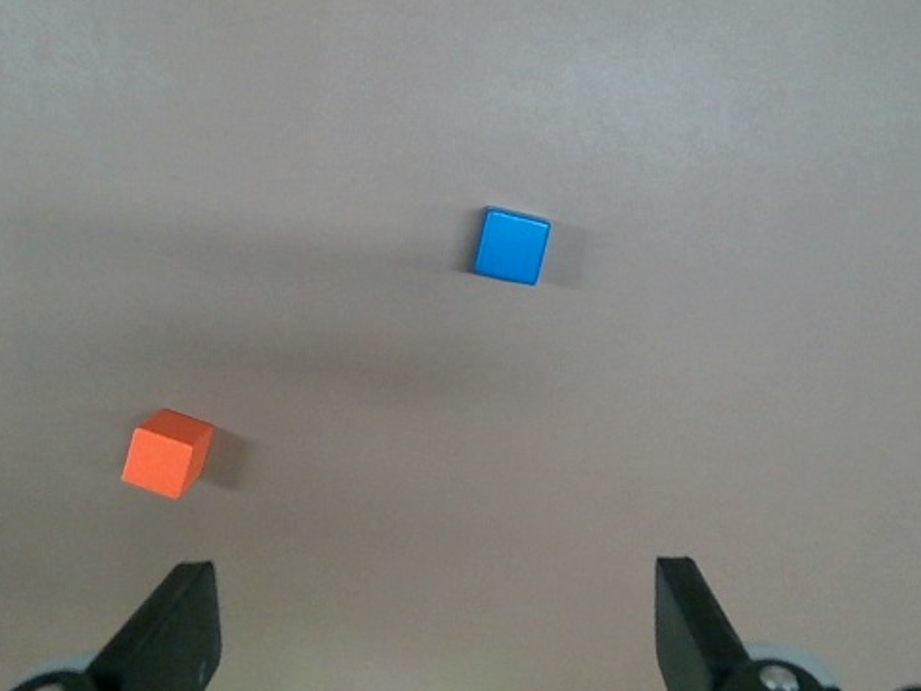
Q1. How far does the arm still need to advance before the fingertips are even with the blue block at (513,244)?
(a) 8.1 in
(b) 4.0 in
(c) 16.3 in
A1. c

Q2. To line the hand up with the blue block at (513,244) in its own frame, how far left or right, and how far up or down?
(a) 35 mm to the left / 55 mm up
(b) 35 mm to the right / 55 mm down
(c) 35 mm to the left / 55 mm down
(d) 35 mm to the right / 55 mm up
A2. d

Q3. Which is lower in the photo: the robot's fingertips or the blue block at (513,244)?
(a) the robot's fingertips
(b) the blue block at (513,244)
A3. a

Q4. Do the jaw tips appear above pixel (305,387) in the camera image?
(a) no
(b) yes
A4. a

